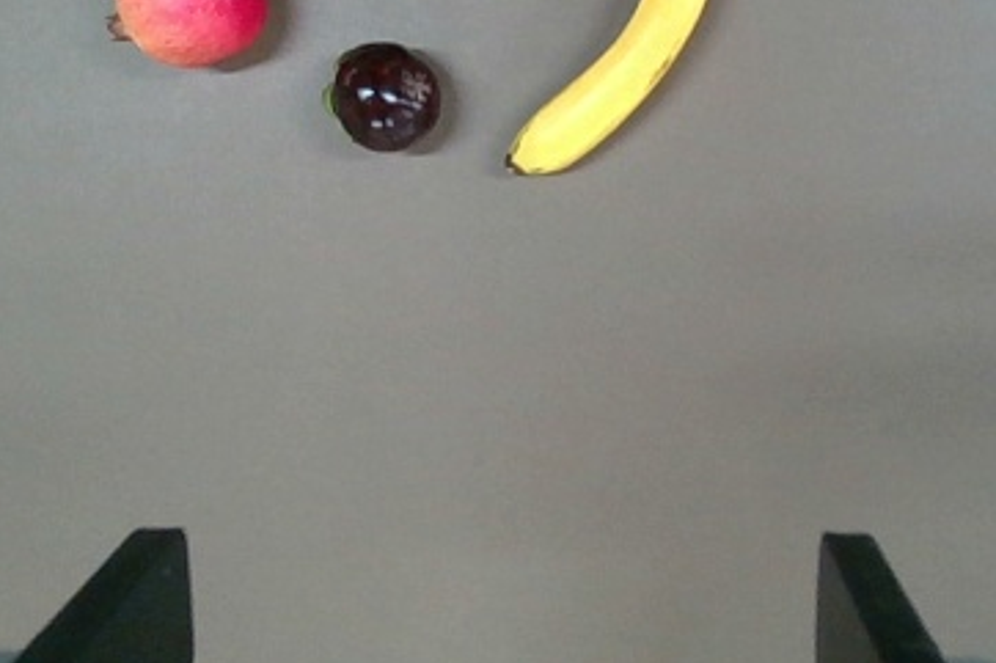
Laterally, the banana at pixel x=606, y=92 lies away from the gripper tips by 2.9 centimetres right.
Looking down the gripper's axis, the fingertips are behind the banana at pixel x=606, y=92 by 42.5 centimetres.
